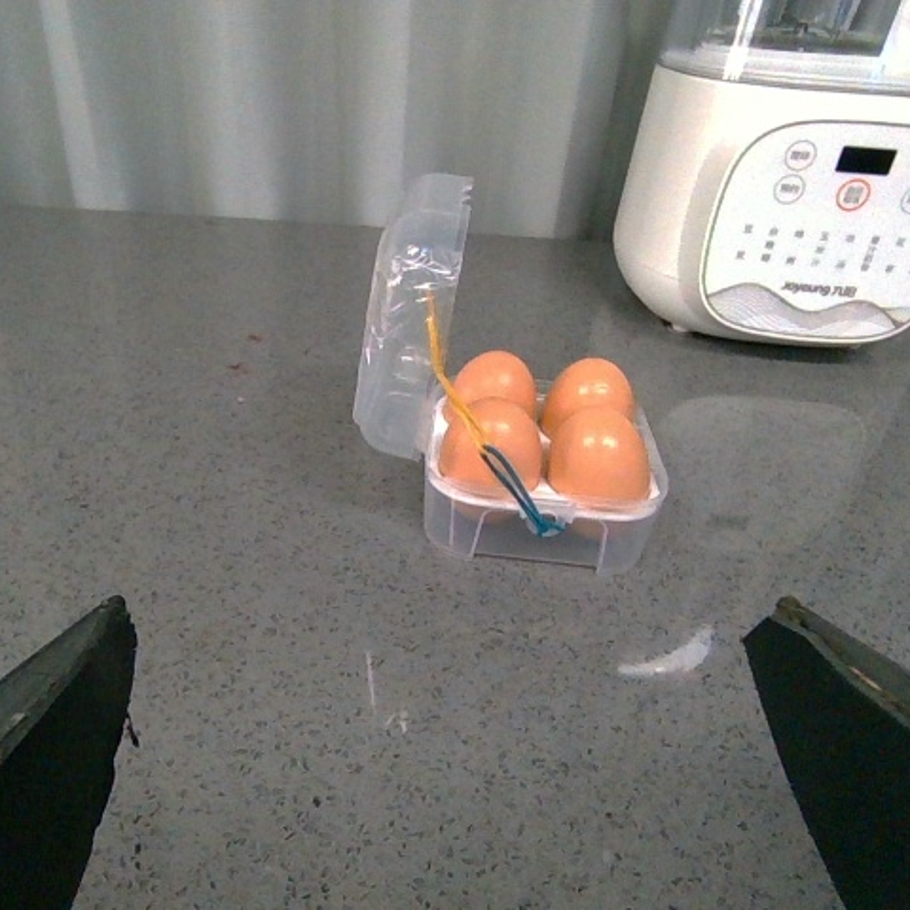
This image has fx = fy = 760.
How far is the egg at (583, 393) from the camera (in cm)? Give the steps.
True size: about 3.8 cm
Endpoints: (544, 402), (627, 385)
Size in pixels = sqrt((627 - 544)^2 + (402 - 385)^2) = 85 px
Distance from the camera = focal length * true size / size in pixels = 760 * 3.8 / 85 = 34.0 cm
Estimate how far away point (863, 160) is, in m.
0.448
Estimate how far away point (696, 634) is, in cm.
29.6
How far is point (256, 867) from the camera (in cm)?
20.9
